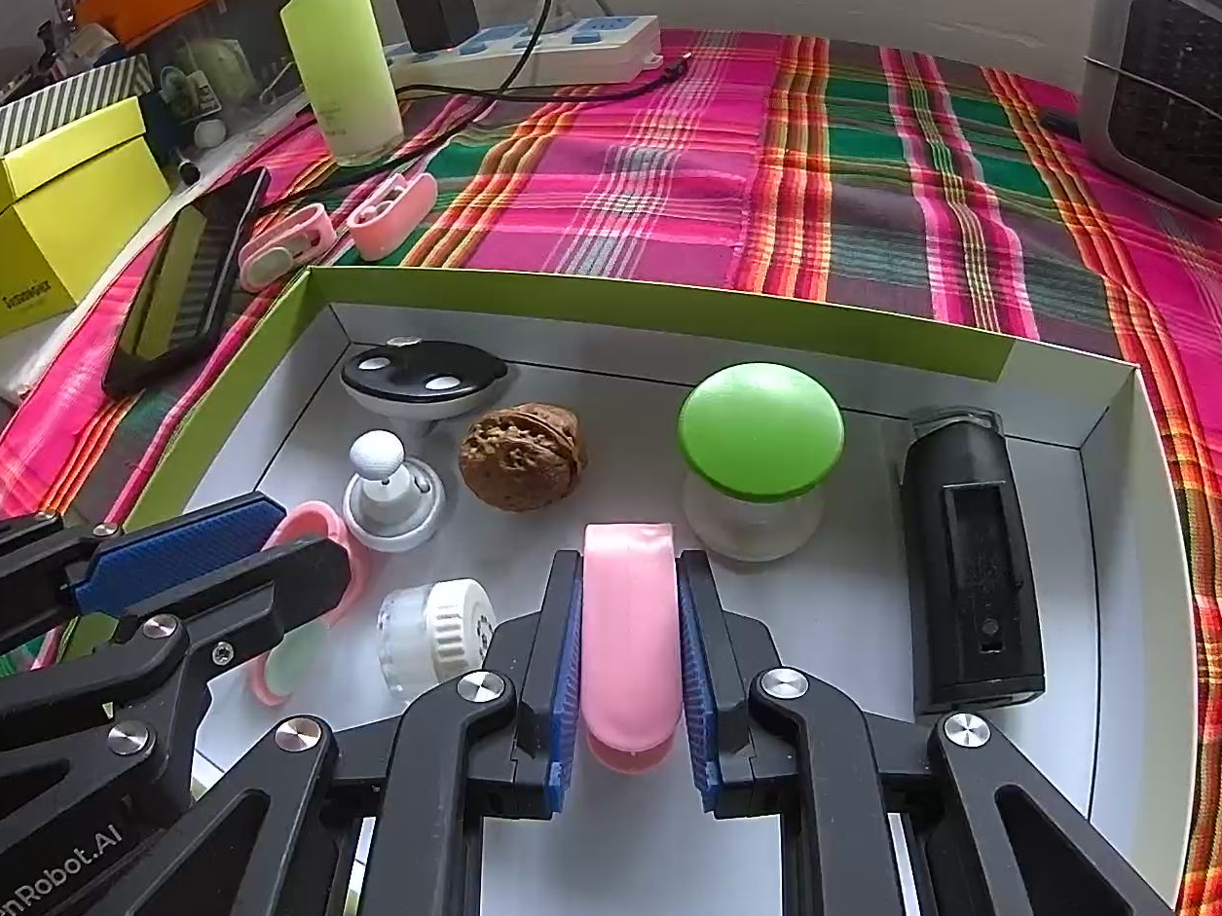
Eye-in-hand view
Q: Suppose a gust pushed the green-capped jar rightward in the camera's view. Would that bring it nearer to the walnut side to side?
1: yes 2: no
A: 2
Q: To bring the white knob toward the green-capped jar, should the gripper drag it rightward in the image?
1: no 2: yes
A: 2
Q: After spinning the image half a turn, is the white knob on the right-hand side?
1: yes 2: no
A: 1
